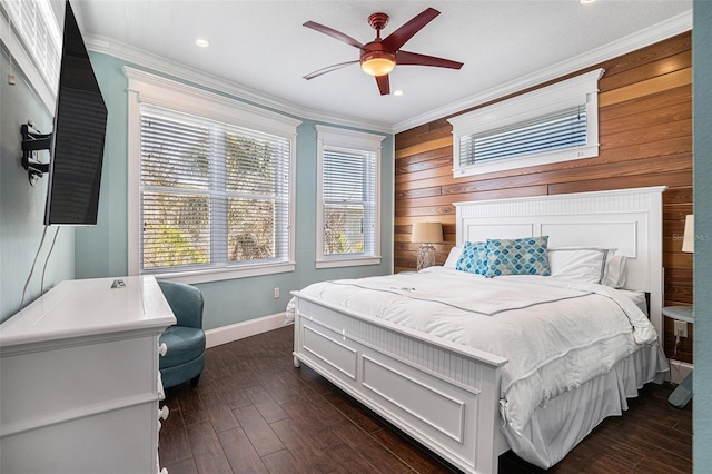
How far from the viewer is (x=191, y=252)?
3434mm

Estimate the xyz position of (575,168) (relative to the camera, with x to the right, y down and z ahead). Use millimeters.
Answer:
(2079, -647, 3262)

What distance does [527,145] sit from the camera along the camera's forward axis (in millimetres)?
3650

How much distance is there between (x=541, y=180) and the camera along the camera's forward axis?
138 inches

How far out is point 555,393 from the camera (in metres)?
1.64

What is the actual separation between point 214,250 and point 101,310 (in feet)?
8.20

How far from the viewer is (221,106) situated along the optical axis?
11.8 ft

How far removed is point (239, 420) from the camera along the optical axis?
2172 mm

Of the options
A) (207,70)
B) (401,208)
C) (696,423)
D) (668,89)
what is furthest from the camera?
(401,208)

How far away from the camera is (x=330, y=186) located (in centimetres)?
476

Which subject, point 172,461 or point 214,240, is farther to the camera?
point 214,240

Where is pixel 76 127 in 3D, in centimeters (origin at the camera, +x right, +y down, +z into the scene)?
(-101, -39, 124)

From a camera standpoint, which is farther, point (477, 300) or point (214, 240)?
point (214, 240)

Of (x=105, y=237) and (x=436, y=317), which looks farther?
(x=105, y=237)

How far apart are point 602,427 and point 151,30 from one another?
13.9ft

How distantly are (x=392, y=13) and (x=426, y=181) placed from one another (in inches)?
97.7

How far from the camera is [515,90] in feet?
12.1

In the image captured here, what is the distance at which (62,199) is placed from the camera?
1.22 meters

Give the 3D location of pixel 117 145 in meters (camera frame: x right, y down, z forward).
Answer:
(-2.04, -0.79, 2.95)

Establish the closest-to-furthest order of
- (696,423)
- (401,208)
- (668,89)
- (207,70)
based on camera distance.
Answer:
(696,423) < (668,89) < (207,70) < (401,208)

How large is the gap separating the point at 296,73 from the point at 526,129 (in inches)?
97.1

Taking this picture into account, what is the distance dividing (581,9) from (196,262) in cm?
388

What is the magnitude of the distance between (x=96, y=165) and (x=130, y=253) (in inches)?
70.4
